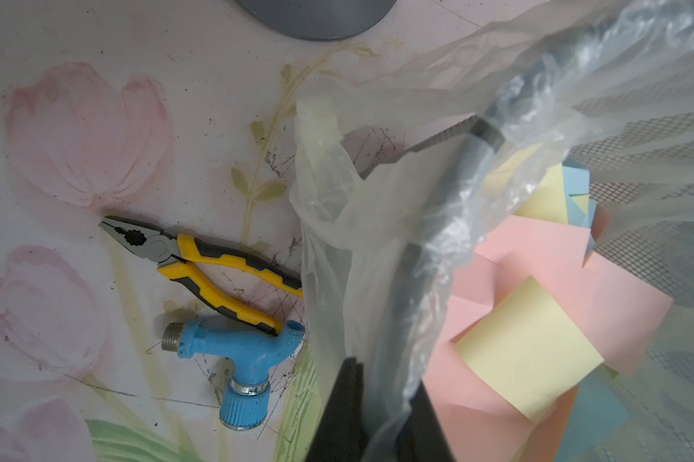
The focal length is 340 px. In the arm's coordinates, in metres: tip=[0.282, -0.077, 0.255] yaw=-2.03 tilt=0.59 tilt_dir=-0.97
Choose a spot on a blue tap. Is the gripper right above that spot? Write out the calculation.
Blue tap: pixel (239, 356)
Where the gripper would land: (378, 377)
Offset right in the image ≈ -0.050 m
Offset up in the image ≈ -0.076 m, ignoring height (the point only appears above the landing spot because of the viewpoint)
Image right, in the arm's axes = (cos(yaw), sin(yaw)) = (cos(-2.03), sin(-2.03)) = (-0.443, -0.896)
Image up, in the arm's axes = (-sin(yaw), cos(yaw)) = (0.896, -0.443)
Move = offset right * image right + offset up * image up = -0.050 * (-0.443, -0.896) + (-0.076) * (0.896, -0.443) = (-0.046, 0.078) m
Target = tip + move = (0.282, -0.077) + (-0.046, 0.078) = (0.236, 0.001) m
Distance to move = sqrt((-0.046)^2 + 0.078^2) = 0.091 m
Lined up (within 0.02 m)? 0.091 >= 0.02, so no
